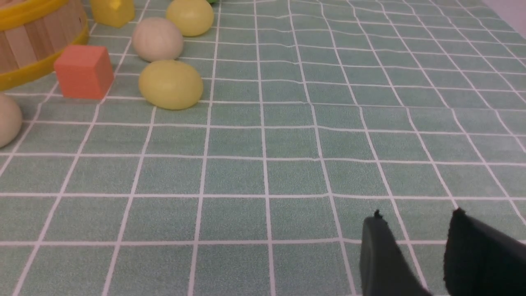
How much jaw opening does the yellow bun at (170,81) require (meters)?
About 0.06 meters

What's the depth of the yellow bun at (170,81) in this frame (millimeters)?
About 324 millimeters

